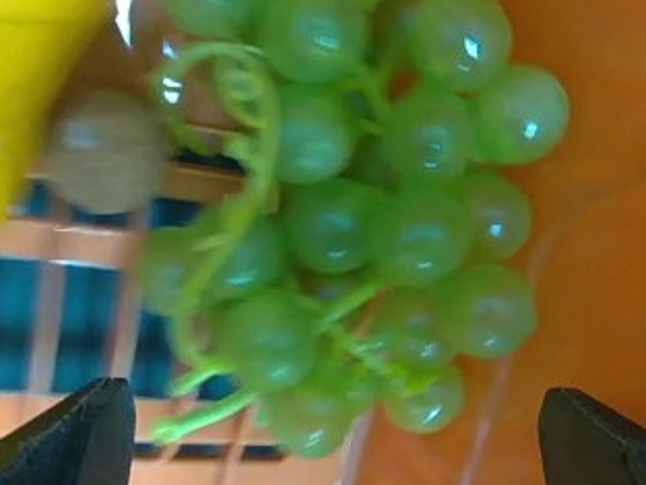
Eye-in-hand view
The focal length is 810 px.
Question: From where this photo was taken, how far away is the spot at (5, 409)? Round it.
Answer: Approximately 0.17 meters.

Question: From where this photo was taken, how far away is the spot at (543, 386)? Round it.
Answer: Approximately 0.15 meters.

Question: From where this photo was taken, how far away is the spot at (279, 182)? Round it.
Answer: Approximately 0.14 meters.

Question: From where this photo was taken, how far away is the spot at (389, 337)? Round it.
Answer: Approximately 0.15 meters.

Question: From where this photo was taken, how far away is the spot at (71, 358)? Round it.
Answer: Approximately 0.18 meters.

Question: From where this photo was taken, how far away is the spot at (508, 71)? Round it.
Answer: Approximately 0.14 meters.

